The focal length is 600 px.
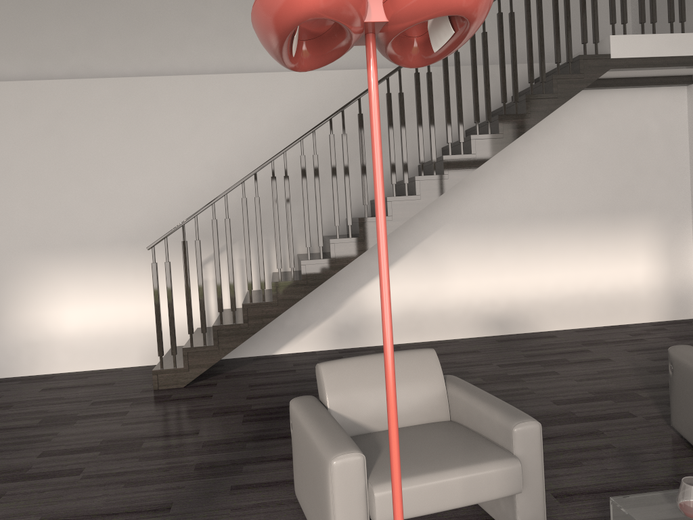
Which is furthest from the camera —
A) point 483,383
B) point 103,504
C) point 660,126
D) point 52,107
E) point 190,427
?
point 660,126

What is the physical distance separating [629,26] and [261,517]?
761cm

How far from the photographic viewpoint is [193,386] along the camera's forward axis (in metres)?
5.36

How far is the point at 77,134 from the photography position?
6.14 meters

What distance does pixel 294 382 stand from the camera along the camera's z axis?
5.31 meters

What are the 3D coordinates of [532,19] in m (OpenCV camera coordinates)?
(2.38, -2.78, 7.68)

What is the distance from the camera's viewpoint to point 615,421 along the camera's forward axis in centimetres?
391

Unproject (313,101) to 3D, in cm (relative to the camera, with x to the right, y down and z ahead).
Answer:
(-36, -145, 640)

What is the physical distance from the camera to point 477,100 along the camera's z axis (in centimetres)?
559

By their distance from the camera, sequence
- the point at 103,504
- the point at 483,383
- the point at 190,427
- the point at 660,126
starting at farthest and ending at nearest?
the point at 660,126 → the point at 483,383 → the point at 190,427 → the point at 103,504

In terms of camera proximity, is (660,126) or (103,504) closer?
(103,504)

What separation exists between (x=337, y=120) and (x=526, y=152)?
7.01ft

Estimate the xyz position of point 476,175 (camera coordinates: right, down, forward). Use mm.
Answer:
(1433, -675, 6629)

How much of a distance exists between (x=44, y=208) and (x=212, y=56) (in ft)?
8.66

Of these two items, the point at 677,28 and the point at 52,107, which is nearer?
the point at 52,107

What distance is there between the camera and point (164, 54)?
7179 mm

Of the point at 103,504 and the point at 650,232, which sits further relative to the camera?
the point at 650,232

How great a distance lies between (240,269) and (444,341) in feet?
7.70

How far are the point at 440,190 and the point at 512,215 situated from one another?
1.50m

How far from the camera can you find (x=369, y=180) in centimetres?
650

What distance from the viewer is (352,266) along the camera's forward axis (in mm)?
6504

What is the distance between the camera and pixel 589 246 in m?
6.80

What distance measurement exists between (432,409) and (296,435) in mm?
704
